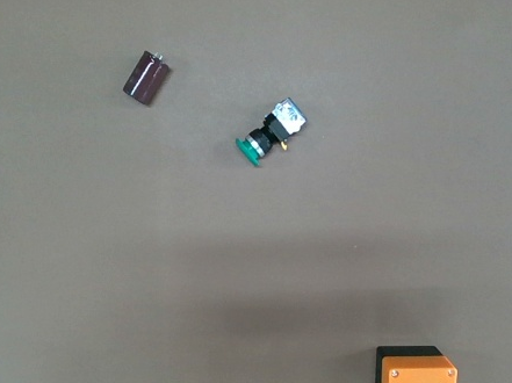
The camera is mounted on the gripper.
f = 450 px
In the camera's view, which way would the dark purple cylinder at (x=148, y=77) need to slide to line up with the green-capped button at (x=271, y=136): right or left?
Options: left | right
right

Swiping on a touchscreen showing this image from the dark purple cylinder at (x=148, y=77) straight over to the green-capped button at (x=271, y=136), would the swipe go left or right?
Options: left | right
right

